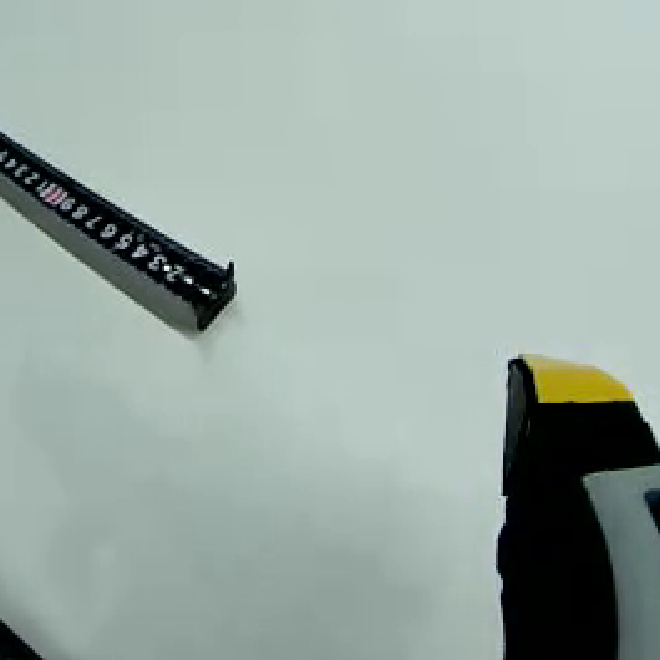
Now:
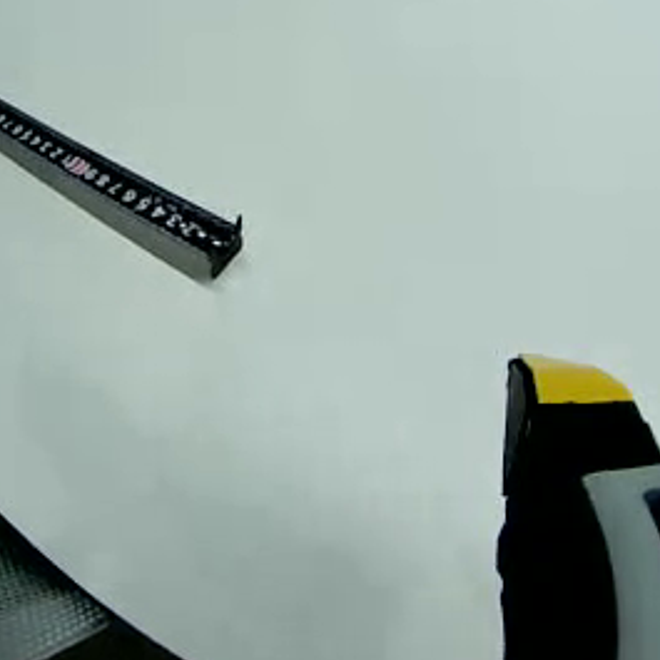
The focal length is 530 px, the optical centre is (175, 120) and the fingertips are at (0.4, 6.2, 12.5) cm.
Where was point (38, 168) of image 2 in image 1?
[13, 195]
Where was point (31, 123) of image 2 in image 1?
[6, 143]
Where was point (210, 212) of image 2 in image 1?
[199, 256]
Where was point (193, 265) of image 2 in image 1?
[178, 315]
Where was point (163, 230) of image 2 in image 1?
[144, 275]
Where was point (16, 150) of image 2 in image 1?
out of view
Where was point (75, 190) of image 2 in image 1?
[51, 223]
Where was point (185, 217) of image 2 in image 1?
[170, 259]
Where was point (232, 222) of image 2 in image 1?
[224, 268]
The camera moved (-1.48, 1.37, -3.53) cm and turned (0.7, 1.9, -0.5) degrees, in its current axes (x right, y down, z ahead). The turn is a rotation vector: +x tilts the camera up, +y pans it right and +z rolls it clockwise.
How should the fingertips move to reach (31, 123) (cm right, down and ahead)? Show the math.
Match in image 1: (6, 143)
Lens distortion: small
With the camera's turn undone = (6, 143) rotated by (-0.7, -1.9, 0.5) degrees = (-14, 148)
Shift in x = -14 - 31 = -45 px
Pixels from centre = -14 - 175 = -189 px
Depth = (focal length × move right - pixels from centre × move ahead) / shift = (530 × (-1.48) - (-189) × (-3.53)) / (-45) = (-784.4 - 667.17) / (-45) = -1451.57 / (-45) = 32.3 cm
Right of the camera ≈ -9.0 cm
Down from the camera ≈ 0.2 cm
Offset = (right, down, depth) - fingertips = (-9.0, 0.2, 32.3) - (0.4, 6.2, 12.5) = (-9.4, -6.0, 19.8) cm
Between the fingers? no
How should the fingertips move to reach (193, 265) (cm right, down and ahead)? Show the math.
Match in image 1: (178, 315)
Lens distortion: too large to triangulate
Depth by eye ≈ 25.0 cm
Right of the camera ≈ 0.9 cm
Down from the camera ≈ 7.0 cm
Offset = (right, down, depth) - fingertips = (0.9, 7.0, 25.0) - (0.4, 6.2, 12.5) = (0.5, 0.8, 12.5) cm
Between the fingers? no
